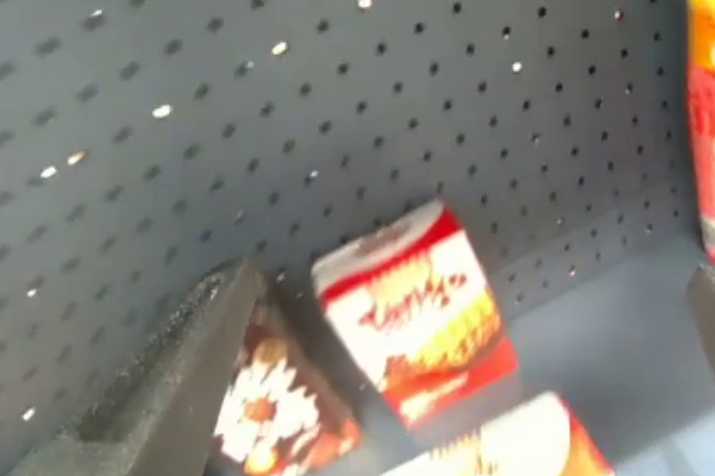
Compared to 5cm, is the red box at (402, 288) wider? Reply YES or NO.
=> YES
